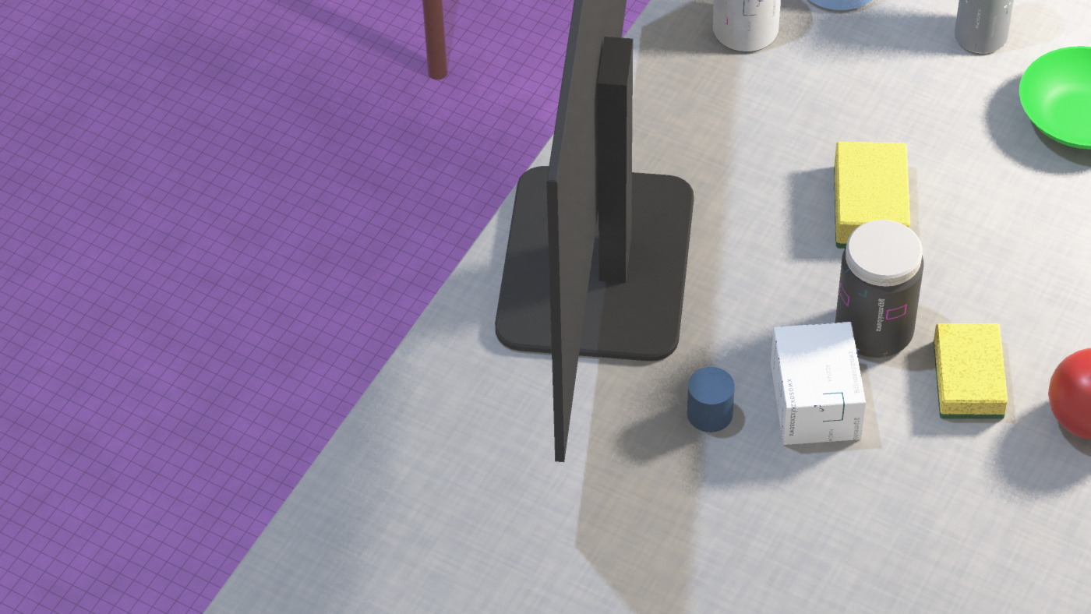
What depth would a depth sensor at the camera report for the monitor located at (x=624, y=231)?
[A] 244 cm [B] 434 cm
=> A
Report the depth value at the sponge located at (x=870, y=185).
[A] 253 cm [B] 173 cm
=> A
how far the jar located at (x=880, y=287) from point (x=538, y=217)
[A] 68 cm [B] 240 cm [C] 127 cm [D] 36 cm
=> D
